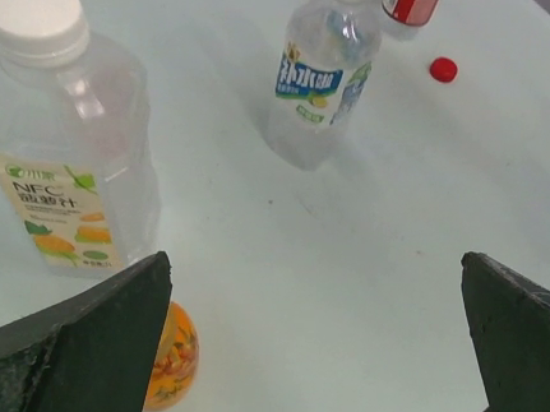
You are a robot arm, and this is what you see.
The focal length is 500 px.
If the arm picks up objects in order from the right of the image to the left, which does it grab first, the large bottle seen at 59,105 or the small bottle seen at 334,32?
the small bottle
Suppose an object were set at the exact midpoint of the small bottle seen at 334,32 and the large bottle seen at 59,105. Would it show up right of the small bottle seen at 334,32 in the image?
no
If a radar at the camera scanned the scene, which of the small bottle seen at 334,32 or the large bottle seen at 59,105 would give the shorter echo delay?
the large bottle
